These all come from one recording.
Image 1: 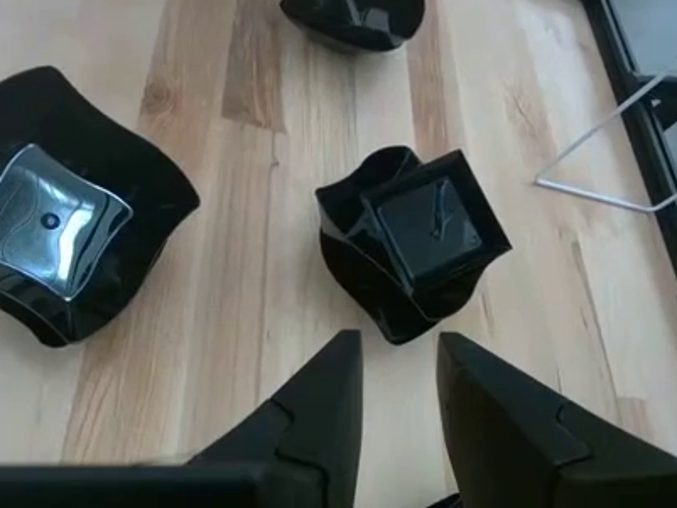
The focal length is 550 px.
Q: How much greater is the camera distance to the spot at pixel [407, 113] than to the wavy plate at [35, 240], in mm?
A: 155mm.
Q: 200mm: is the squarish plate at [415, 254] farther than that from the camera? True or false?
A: True.
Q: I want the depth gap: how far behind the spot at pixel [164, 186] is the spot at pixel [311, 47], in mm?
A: 134mm.
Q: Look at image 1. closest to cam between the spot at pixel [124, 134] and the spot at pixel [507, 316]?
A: The spot at pixel [124, 134].
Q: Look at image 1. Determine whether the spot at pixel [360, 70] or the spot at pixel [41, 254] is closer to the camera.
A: The spot at pixel [41, 254].
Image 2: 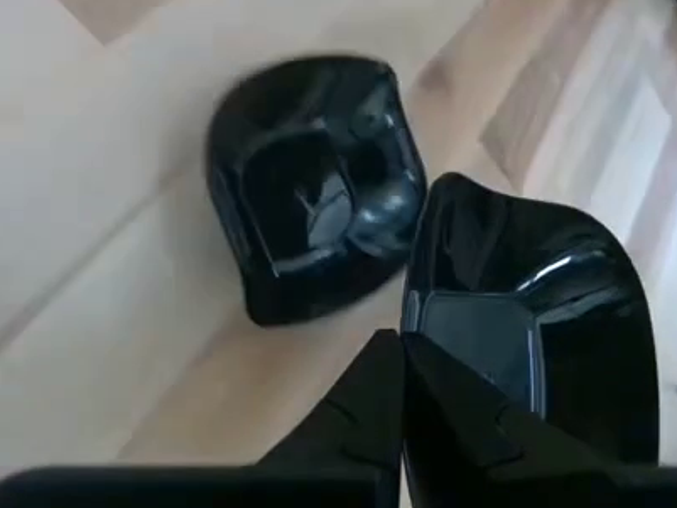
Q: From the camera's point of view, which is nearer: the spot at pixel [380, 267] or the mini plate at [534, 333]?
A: The mini plate at [534, 333].
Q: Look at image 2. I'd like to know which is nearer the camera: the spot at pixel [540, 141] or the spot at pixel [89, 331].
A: The spot at pixel [89, 331].
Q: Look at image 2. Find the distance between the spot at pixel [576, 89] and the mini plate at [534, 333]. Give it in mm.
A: 248mm.
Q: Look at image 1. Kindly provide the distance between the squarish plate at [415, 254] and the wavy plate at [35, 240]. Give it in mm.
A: 181mm.
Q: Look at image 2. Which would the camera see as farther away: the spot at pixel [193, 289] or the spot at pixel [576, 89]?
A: The spot at pixel [576, 89].
